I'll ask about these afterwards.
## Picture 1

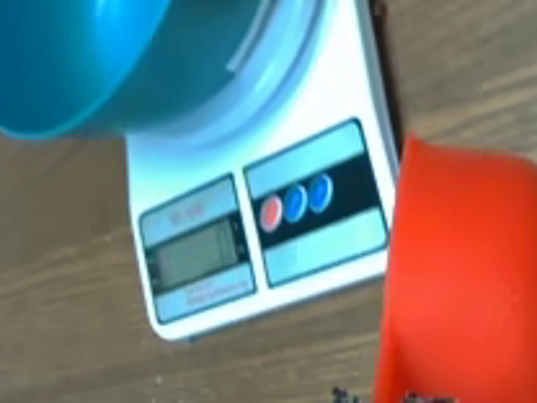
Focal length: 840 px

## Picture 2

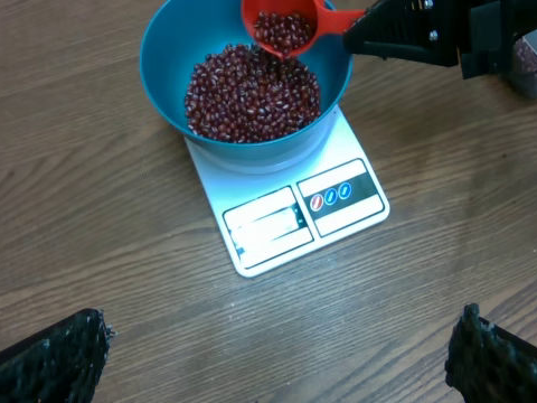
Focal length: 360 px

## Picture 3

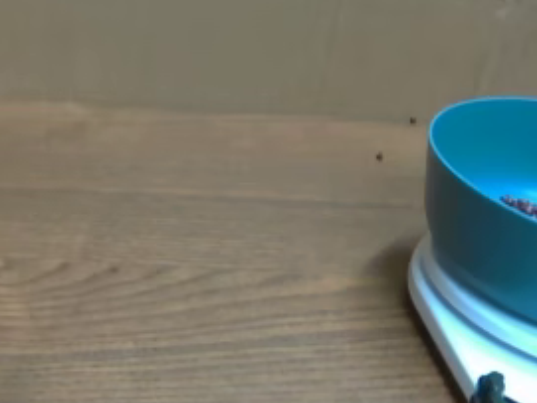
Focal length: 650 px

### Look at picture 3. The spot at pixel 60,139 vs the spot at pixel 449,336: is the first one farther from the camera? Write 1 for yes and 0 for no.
1

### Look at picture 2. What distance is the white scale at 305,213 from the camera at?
Around 32.8cm.

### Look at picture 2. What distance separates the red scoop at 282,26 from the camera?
Around 30.5cm.

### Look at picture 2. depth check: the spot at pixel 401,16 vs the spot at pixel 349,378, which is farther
The spot at pixel 349,378.

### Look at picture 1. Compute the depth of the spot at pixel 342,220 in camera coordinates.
Around 34.2cm.

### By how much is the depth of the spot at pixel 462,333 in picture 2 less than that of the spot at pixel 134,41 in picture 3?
48.0cm.

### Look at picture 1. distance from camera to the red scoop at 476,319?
Around 11.2cm.

